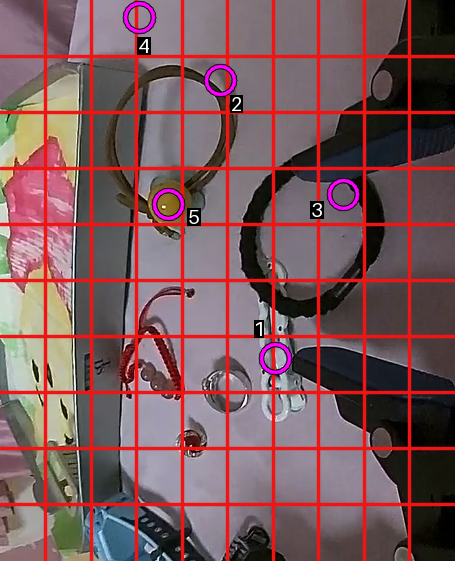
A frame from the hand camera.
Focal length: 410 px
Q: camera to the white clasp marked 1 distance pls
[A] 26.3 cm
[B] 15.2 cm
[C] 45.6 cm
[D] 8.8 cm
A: [B] 15.2 cm
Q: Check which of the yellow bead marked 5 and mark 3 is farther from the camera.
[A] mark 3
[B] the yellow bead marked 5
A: [B] the yellow bead marked 5
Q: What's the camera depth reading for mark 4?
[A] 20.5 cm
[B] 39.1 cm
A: [A] 20.5 cm
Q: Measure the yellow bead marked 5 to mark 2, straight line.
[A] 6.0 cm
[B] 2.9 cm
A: [A] 6.0 cm
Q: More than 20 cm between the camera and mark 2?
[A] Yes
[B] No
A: [B] No
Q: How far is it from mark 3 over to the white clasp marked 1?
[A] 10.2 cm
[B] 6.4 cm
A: [B] 6.4 cm
